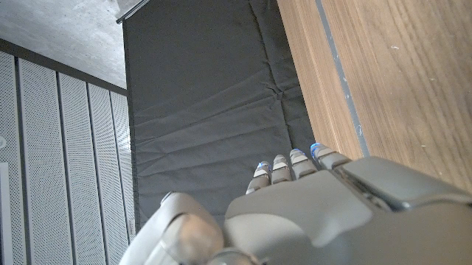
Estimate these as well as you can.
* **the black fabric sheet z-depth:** 29.1 inches.
